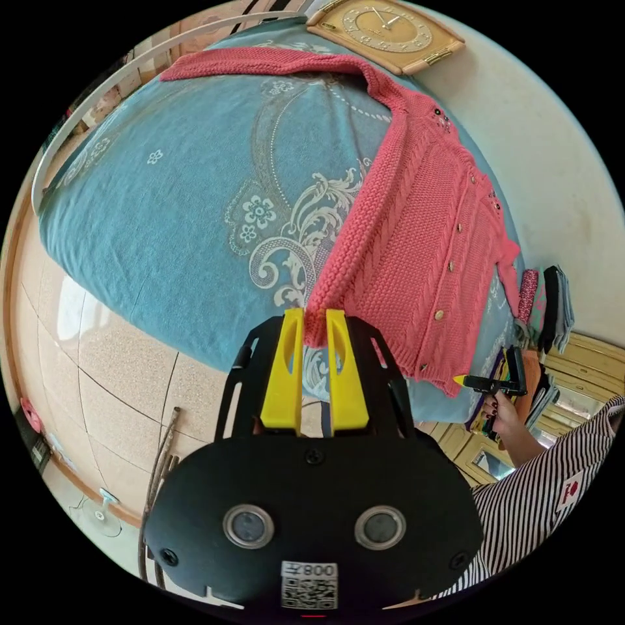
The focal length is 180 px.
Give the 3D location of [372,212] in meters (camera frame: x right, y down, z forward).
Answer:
(0.046, -0.086, 0.130)

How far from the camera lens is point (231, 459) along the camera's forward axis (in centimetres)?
4.4

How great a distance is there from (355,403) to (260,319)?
0.131 metres

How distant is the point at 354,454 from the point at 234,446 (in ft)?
0.127

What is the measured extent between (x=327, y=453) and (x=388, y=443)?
0.021m

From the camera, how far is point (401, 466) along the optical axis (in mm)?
42

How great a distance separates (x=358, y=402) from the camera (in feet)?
0.226

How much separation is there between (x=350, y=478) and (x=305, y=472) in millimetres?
13

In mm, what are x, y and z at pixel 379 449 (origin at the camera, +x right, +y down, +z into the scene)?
(21, 42, 48)

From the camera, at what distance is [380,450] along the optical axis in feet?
0.155

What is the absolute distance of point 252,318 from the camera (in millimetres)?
173

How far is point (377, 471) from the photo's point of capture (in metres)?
0.042

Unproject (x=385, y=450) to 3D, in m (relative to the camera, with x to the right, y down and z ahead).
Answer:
(0.022, 0.042, 0.047)

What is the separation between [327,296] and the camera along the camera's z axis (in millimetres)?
129

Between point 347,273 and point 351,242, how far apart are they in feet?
0.079

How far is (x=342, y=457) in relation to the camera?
4.6cm

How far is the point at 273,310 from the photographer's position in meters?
0.175
